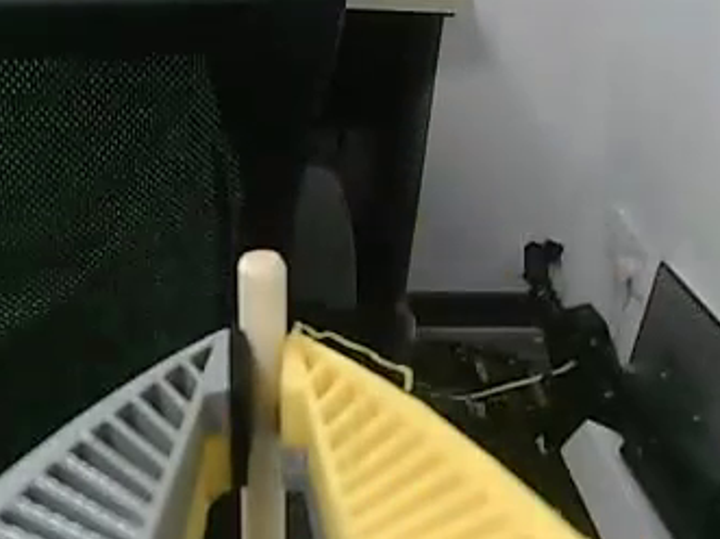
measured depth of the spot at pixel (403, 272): 5.5 ft
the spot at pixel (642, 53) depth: 4.6 ft
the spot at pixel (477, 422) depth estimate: 5.1 ft
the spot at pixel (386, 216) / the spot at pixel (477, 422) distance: 1.2 ft
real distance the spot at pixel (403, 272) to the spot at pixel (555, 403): 1.0 ft
